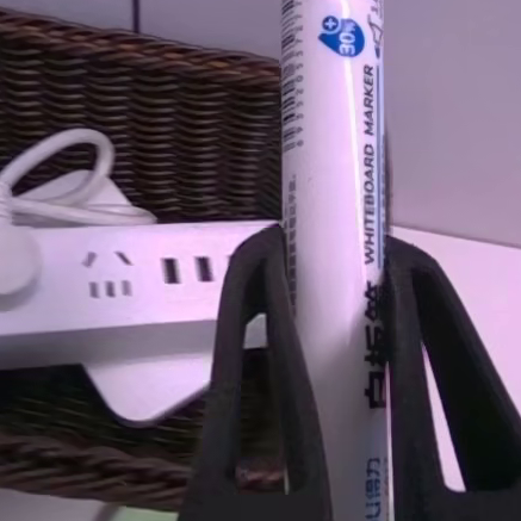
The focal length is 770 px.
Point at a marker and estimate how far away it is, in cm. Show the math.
Position in the image: (336, 203)
Opposite edges: (290, 268), (384, 265)
Size in the image = √((384 − 290)² + (268 − 265)²) = 94 px
Physical size ≈ 1.5 cm
Distance = focal length × physical size / size in the image = 770 × 1.5 / 94 = 12.3 cm
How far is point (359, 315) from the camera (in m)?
0.119
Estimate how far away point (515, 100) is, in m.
0.352
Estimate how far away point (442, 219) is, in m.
0.436
